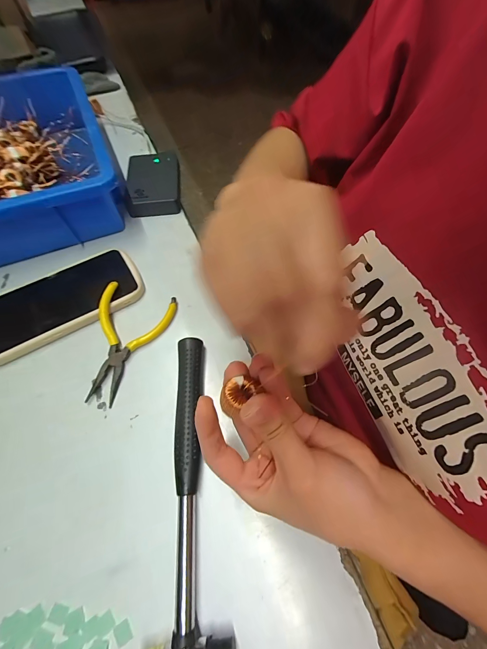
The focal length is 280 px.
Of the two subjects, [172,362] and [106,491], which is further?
[172,362]

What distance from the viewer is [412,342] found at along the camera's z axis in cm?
16.8

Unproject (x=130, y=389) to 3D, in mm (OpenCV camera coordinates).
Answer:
(-105, 61, 273)

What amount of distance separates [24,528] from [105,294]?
204 millimetres

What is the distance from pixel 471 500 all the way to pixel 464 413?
42 mm

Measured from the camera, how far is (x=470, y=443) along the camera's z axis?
13.7cm

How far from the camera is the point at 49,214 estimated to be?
30.2 centimetres

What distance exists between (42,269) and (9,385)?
0.136m

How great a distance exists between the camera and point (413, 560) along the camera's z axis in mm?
149

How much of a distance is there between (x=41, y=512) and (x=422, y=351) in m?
0.305

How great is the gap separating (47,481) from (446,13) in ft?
1.336

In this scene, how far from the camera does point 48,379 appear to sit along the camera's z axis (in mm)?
283

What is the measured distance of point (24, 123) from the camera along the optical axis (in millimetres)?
418

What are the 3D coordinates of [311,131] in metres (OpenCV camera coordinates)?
(0.058, -0.163, 0.236)

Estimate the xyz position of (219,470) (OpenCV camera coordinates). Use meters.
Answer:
(-0.014, 0.093, 0.180)

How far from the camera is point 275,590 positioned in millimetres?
204

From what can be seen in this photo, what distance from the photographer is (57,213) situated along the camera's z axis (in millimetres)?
306

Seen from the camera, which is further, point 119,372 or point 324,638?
point 119,372

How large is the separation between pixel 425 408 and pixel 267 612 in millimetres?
184

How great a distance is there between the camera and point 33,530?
22.6 cm

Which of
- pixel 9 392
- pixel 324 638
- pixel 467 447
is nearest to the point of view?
pixel 467 447

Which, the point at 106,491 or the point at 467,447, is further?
the point at 106,491

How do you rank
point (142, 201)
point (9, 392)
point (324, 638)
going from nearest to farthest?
point (324, 638), point (9, 392), point (142, 201)
